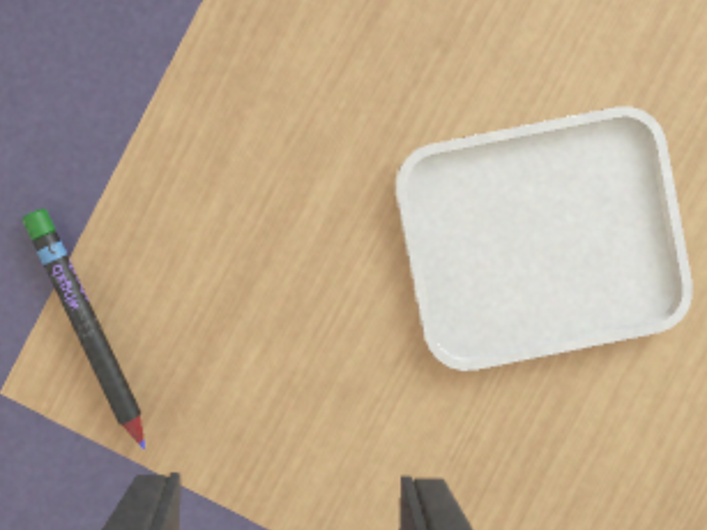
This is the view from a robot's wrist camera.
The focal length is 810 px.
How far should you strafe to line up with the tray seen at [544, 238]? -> right: 130 millimetres
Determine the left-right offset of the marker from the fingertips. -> left: 109 millimetres
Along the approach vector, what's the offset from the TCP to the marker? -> around 281 millimetres
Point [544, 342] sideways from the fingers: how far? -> right: 131 millimetres
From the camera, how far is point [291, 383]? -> around 430 millimetres
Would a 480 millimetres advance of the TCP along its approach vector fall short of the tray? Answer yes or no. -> no
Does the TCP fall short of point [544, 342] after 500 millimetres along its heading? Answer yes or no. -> no
